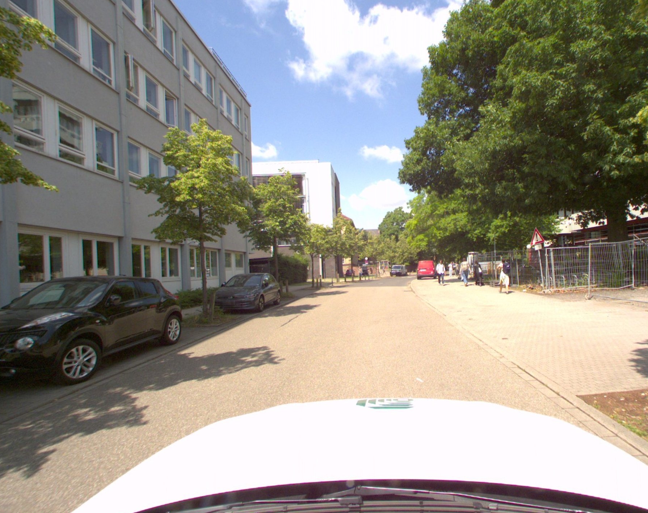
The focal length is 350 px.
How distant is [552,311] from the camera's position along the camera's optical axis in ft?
29.9

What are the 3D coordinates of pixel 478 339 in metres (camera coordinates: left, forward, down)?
(-3.15, 6.66, 1.66)

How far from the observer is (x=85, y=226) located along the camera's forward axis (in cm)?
1411

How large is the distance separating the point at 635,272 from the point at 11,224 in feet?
92.2

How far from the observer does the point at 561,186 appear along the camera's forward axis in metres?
15.6

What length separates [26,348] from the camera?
18.0 ft

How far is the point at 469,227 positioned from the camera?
36019mm

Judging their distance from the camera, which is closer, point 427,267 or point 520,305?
point 520,305

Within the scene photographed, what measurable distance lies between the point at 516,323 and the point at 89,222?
14750 mm

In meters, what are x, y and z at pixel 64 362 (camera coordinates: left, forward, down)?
(3.65, 5.74, 1.53)

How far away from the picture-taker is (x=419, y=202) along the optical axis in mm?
42668

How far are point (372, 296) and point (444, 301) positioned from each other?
5095 millimetres

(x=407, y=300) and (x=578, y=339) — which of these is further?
(x=407, y=300)

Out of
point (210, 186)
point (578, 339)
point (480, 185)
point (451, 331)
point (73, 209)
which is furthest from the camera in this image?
point (480, 185)

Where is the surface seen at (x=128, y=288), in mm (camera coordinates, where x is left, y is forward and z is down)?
(3809, 7779, 650)

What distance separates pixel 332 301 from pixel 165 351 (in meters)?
9.21

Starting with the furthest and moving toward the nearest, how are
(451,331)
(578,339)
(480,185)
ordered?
(480,185) → (451,331) → (578,339)

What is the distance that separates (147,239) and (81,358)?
12463 millimetres

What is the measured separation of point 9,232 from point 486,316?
13.5 metres

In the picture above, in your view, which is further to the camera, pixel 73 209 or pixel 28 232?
pixel 73 209

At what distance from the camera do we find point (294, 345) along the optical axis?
23.5 ft

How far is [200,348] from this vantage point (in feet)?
26.0

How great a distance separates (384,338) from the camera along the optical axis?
7.28 m
